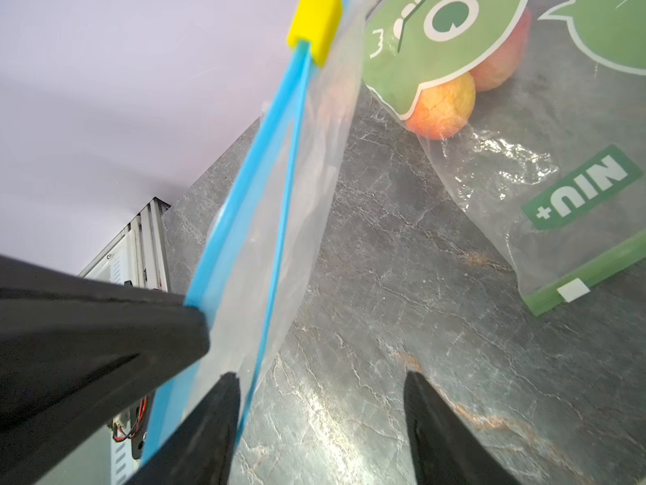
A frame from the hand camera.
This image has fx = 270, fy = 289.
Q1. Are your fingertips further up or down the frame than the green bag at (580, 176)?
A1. In the frame, the fingertips appear further down.

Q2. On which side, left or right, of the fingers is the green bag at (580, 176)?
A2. The green bag at (580, 176)? right.

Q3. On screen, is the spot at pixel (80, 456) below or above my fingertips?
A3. The spot at pixel (80, 456) appears below the fingertips in the image.

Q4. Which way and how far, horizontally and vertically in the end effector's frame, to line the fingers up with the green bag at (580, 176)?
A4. Move 20.9 cm right and 3.0 cm up.

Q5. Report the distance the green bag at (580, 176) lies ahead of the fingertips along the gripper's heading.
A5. Approximately 15.5 cm.

